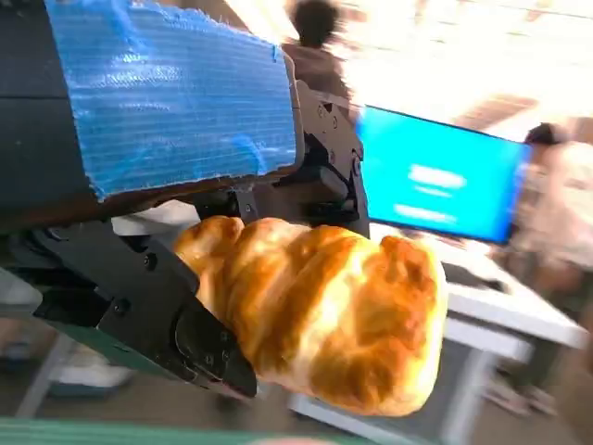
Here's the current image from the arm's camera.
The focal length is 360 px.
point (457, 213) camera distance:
116.7 centimeters.
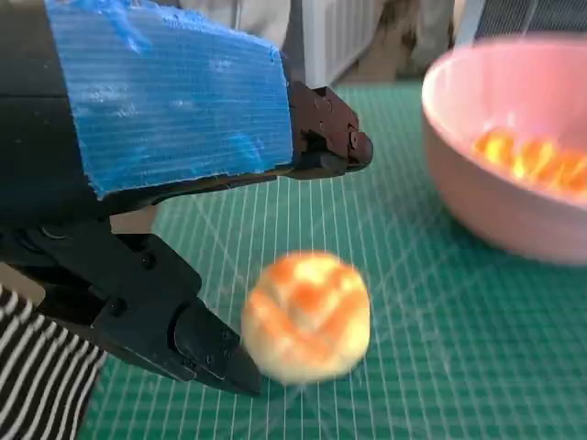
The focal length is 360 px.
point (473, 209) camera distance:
22.5 centimeters.
